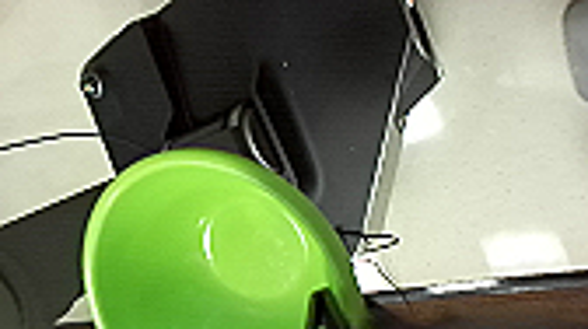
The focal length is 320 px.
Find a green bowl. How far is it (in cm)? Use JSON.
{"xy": [211, 246], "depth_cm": 17.9}
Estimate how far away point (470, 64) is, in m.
0.659
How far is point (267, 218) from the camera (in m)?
0.167
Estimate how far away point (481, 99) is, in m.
0.671
